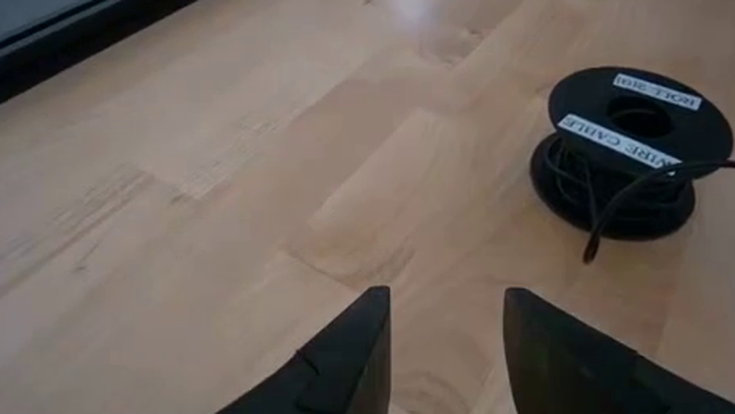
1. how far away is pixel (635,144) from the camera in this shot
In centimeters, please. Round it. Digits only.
18
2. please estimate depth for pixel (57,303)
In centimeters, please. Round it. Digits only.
18
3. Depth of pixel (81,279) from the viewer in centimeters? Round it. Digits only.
18
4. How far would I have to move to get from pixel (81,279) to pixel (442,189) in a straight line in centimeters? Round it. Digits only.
14
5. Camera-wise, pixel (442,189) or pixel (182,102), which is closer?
pixel (442,189)
